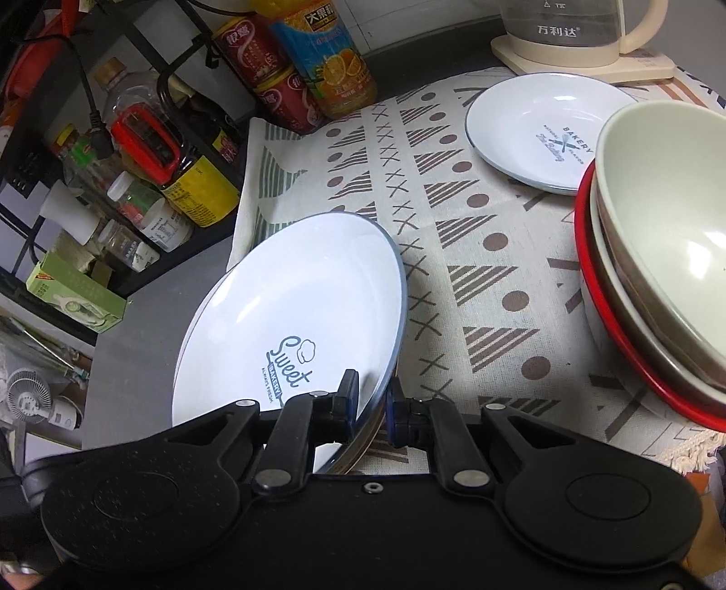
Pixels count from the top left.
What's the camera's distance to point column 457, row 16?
Close to 337 mm.

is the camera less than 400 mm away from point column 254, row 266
yes

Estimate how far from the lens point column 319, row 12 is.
It's 262 mm away.

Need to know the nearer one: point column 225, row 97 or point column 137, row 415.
Pretty sure it's point column 137, row 415.

